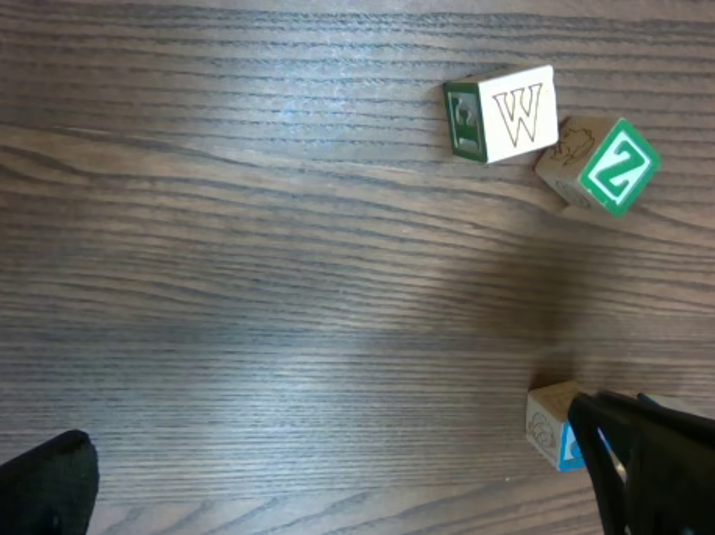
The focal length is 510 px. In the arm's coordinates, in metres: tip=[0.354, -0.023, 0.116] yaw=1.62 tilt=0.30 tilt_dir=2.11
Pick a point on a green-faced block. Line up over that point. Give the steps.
Green-faced block: at (600, 164)
Spot straight below the gripper: (272, 271)
Offset right in the picture ≈ 0.128 m
Offset up in the picture ≈ 0.044 m
Picture right, in the arm's axes = (cos(yaw), sin(yaw)) = (cos(1.62), sin(1.62)) = (-0.049, 0.999)
Picture up, in the arm's axes = (-sin(yaw), cos(yaw)) = (-0.999, -0.049)
Move = offset right · picture right + offset up · picture up = 0.128 · (-0.049, 0.999) + 0.044 · (-0.999, -0.049) = (-0.050, 0.126) m
New position = tip + move = (0.354, -0.023) + (-0.050, 0.126) = (0.304, 0.103) m
Distance to move = √((-0.050)² + 0.126²) = 0.136 m
Lined up to begin with (within 0.02 m)? 0.136 ≥ 0.02, so no
